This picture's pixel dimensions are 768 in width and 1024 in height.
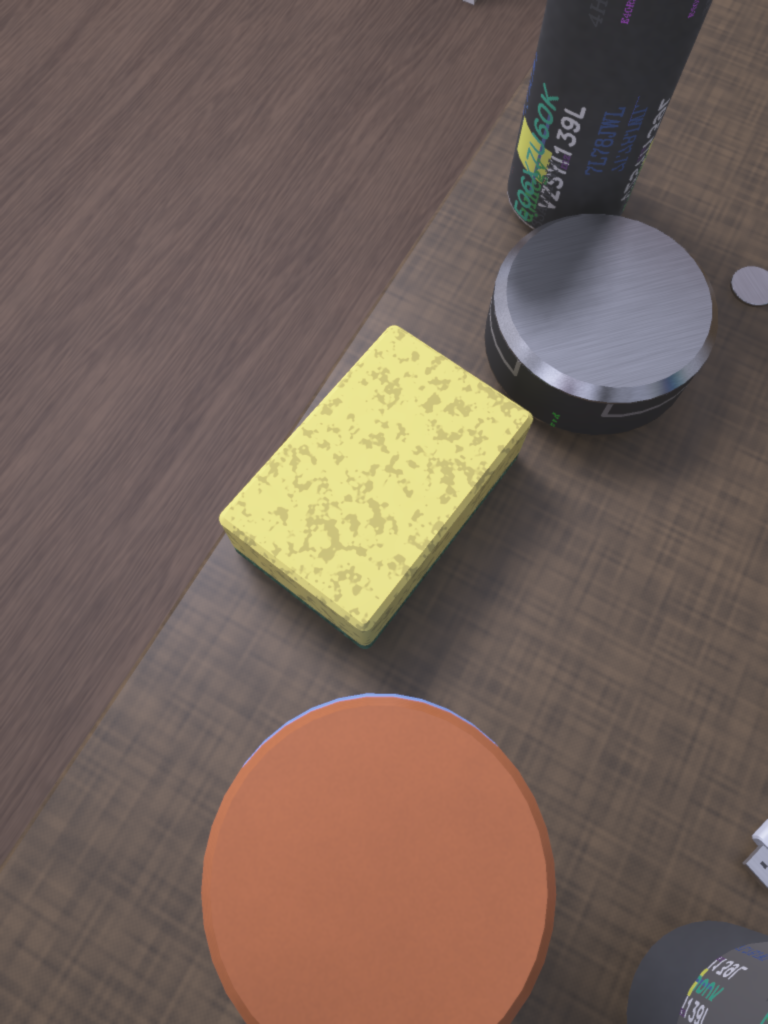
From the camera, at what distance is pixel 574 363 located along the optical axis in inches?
11.00

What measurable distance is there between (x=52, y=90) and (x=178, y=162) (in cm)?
25.6

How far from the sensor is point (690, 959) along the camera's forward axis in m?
0.220

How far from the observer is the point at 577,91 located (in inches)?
10.68

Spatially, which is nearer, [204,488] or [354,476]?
[354,476]

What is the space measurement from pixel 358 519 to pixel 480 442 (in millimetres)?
51

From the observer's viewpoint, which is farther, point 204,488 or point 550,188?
point 204,488

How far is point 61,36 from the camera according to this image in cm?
126.3

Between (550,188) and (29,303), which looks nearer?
(550,188)

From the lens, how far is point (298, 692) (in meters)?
0.272

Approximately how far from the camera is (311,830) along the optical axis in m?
0.143

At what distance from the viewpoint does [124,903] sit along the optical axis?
0.248 m

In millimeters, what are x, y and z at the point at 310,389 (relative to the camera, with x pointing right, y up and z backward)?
(-99, 165, -1041)

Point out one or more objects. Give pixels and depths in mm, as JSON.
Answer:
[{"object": "sponge", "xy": [376, 484], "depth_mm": 263}, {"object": "jar", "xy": [378, 872], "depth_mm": 140}]

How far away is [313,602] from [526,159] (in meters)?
0.199

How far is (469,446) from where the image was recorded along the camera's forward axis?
26.8cm

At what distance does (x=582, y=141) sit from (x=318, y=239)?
35.25 inches

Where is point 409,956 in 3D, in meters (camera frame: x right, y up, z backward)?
(0.004, -0.078, -0.136)
